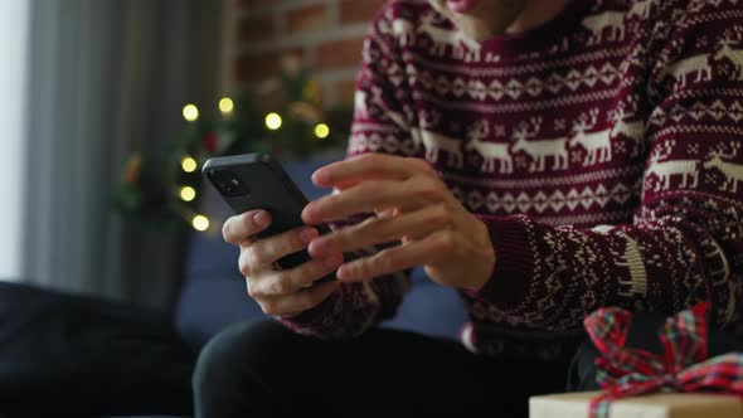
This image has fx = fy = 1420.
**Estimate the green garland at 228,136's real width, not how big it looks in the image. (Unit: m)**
About 0.211 metres across.

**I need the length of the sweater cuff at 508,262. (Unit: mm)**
I'd put the sweater cuff at 508,262 at 84 millimetres.

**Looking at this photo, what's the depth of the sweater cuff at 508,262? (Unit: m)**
It's about 1.286 metres away.

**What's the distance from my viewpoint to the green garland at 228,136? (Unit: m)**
Close to 2.415 metres.

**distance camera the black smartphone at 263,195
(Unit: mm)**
It's about 1330 millimetres away.

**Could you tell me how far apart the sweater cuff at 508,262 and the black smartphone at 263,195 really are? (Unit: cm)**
Straight line: 23.7 centimetres.

